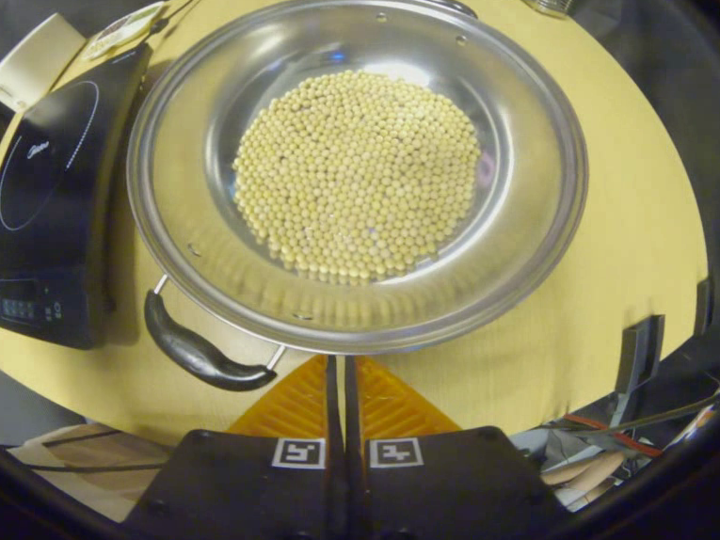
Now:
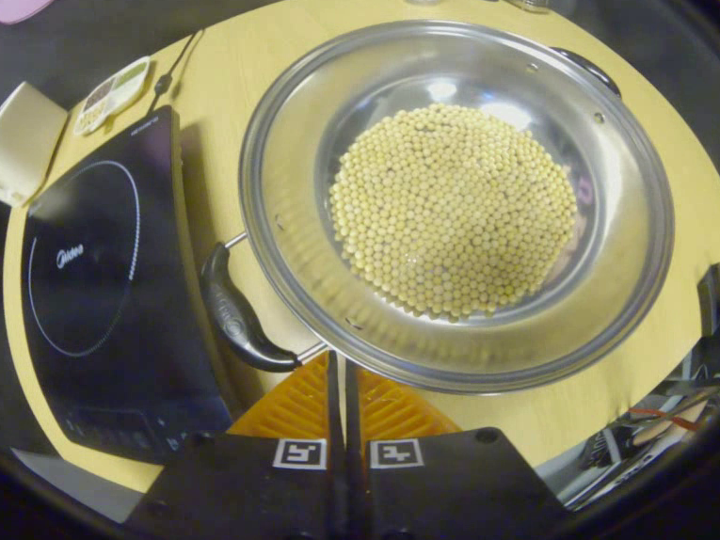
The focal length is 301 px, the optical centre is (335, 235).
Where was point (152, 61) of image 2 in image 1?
[165, 6]
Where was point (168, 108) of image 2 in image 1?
[145, 46]
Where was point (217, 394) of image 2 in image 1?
[84, 266]
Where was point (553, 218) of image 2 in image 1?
[436, 183]
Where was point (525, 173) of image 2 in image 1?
[422, 135]
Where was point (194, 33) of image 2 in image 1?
out of view
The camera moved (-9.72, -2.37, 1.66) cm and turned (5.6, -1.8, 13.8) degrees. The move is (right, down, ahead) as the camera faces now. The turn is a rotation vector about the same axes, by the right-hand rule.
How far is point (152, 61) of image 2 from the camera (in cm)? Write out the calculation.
Match in image 1: (165, 6)
Lens distortion: too large to triangulate
Depth ≈ 38.2 cm
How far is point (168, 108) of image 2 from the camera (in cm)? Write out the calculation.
Match in image 1: (145, 46)
Lens distortion: too large to triangulate
Depth ≈ 23.8 cm
